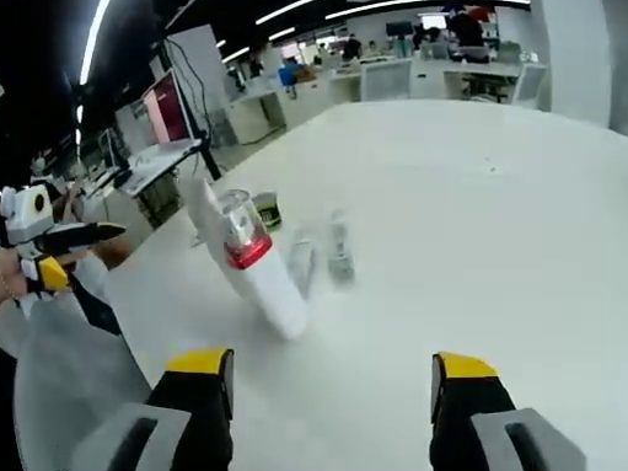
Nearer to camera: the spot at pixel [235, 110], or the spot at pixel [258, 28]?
spot at pixel [235, 110]
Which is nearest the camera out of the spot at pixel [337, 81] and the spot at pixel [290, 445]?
spot at pixel [290, 445]
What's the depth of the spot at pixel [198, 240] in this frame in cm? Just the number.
49.2
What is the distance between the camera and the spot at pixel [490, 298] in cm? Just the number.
22.8
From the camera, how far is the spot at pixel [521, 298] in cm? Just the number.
21.1
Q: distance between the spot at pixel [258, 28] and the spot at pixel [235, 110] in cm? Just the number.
291.6
